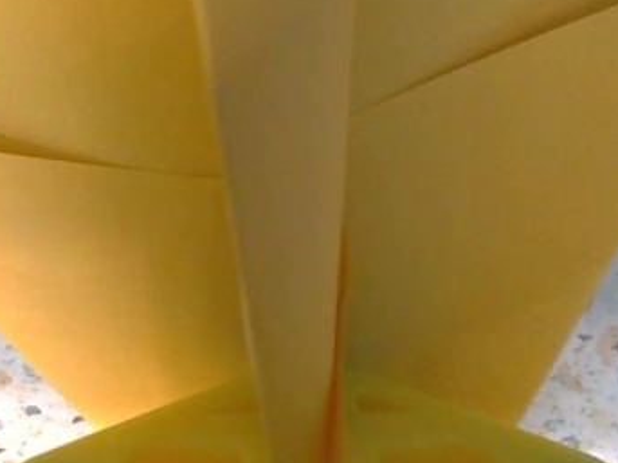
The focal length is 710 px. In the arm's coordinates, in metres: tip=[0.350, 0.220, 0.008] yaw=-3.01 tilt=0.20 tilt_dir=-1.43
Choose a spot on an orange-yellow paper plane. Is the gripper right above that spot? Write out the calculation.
Orange-yellow paper plane: pixel (294, 6)
Spot straight below the gripper: (306, 399)
Error right in the image: about -0.001 m
Error up in the image: about 0.053 m
Image right, in the arm's axes = (cos(yaw), sin(yaw)) = (cos(-3.01), sin(-3.01)) = (-0.991, -0.131)
Image up, in the arm's axes = (-sin(yaw), cos(yaw)) = (0.131, -0.991)
Move = error right * image right + error up * image up = -0.001 * (-0.991, -0.131) + 0.053 * (0.131, -0.991) = (0.008, -0.052) m
Goal = tip + move = (0.350, 0.220) + (0.008, -0.052) = (0.358, 0.168) m
Length of the move = sqrt(0.008^2 + (-0.052)^2) = 0.053 m
Lined up (within 0.02 m)? 0.053 >= 0.02, so no
